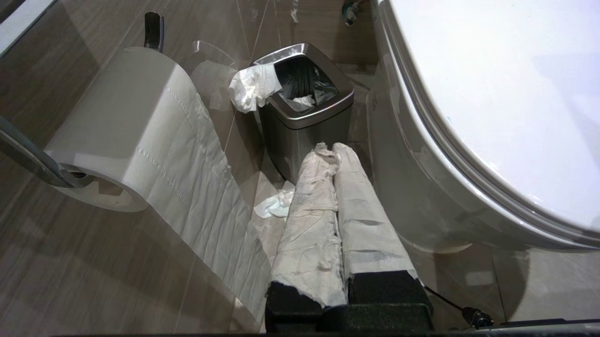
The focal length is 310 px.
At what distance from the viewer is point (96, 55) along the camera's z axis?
0.264 meters

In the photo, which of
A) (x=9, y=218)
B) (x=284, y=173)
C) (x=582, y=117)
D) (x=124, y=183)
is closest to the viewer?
(x=124, y=183)

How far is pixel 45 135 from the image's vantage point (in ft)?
0.733

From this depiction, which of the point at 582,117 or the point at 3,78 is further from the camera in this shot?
the point at 582,117

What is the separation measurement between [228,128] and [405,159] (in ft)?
1.063

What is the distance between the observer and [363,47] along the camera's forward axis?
1.031 metres

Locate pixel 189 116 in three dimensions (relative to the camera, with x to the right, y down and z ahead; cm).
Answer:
(-8.3, -4.4, 22.8)

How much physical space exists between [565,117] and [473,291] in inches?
16.40

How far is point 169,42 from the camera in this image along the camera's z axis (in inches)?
14.29

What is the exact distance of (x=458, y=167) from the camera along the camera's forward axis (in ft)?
1.237

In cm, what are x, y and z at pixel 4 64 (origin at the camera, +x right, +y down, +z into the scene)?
(-19.0, -7.2, 19.4)

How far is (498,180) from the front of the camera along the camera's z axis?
13.21 inches

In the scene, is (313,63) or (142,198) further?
(313,63)

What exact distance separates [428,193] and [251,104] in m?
0.381

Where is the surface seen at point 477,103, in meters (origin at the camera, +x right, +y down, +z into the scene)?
(0.229, -0.093, 0.390)

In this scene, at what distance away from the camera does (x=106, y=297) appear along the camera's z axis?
29.6cm

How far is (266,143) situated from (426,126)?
0.474 metres

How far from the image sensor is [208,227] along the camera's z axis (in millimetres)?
276

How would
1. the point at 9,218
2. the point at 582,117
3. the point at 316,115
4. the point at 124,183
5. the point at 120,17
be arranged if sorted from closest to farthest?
the point at 124,183, the point at 9,218, the point at 120,17, the point at 582,117, the point at 316,115

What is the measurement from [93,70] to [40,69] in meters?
0.047

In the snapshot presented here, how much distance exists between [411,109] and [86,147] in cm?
40.3

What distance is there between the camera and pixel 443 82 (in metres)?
0.415

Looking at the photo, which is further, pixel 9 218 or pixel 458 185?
pixel 458 185
